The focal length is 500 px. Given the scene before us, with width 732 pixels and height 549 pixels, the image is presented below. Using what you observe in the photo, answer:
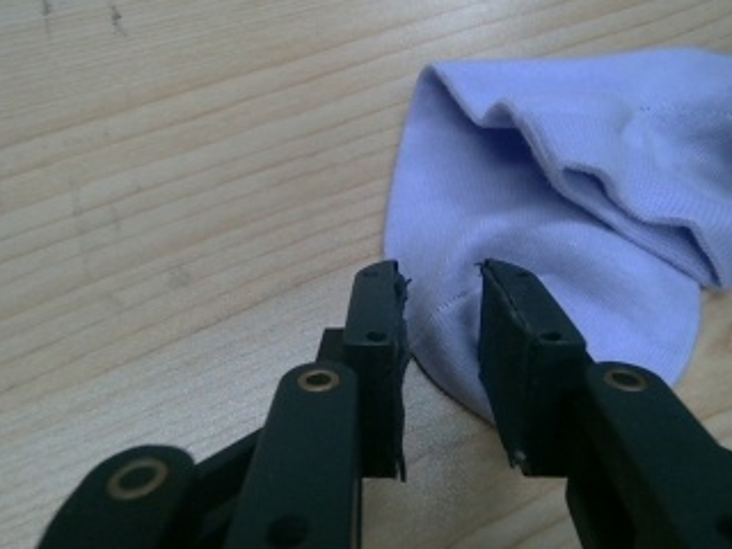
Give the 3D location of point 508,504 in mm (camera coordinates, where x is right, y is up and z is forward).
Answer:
(30, -48, 102)

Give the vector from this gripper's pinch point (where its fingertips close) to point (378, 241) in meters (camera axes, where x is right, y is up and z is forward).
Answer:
(-0.012, 0.016, 0.015)

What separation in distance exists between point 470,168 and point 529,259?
2.9 cm

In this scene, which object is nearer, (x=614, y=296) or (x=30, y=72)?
(x=614, y=296)

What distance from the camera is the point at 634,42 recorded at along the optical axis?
0.523ft

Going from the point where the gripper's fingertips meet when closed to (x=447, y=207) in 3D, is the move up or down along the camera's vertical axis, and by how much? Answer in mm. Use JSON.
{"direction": "up", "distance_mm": 22}

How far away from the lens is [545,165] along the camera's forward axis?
0.326ft

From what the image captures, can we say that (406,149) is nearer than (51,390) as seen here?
No

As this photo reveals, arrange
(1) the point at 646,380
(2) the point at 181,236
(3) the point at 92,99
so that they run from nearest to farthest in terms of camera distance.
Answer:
1. (1) the point at 646,380
2. (2) the point at 181,236
3. (3) the point at 92,99

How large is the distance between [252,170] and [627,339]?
0.337 feet

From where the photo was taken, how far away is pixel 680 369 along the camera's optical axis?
10.9cm

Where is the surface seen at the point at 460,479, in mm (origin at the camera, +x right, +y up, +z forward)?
(20, -43, 104)

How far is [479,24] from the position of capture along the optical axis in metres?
0.163

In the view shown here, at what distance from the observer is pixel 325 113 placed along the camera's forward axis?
0.148 m

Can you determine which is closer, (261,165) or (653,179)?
(653,179)

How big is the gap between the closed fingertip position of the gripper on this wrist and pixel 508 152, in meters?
0.041

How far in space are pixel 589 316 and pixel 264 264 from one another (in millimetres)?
77

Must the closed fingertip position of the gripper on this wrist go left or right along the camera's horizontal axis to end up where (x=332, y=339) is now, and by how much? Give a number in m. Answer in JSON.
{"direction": "left", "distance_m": 0.021}

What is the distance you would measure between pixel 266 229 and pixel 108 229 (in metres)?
0.041

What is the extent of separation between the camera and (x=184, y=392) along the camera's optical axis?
11.3 centimetres

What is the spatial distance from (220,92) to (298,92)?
0.023 meters

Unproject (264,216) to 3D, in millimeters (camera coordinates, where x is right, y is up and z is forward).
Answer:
(-27, 15, 132)

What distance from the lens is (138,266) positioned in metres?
0.127

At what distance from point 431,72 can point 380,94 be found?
2.4 cm

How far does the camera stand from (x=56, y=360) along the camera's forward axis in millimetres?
117

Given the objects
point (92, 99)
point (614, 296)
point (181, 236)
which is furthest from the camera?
point (92, 99)

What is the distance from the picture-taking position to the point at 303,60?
0.157 metres
